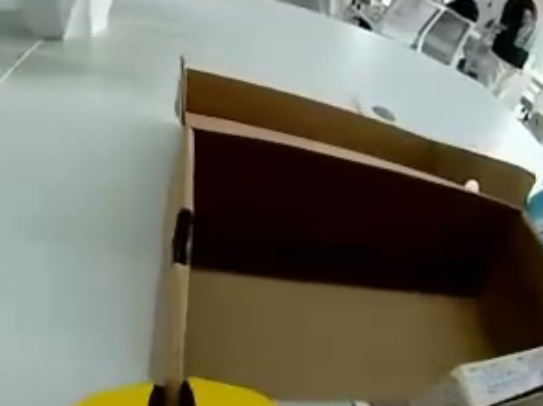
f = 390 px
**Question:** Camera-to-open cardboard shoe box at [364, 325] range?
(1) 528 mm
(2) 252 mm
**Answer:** 2

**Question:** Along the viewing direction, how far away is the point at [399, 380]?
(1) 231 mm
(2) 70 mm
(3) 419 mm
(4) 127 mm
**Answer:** 1

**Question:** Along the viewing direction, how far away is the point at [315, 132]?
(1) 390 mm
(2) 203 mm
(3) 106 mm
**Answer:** 1

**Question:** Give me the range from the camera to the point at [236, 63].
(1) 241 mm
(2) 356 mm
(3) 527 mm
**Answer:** 3

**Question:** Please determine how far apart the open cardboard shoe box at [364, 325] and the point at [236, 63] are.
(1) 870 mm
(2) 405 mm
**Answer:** 2

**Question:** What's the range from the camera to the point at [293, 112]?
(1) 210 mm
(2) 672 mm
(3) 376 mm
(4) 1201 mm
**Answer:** 3

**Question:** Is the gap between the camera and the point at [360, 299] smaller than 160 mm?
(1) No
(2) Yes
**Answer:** 1

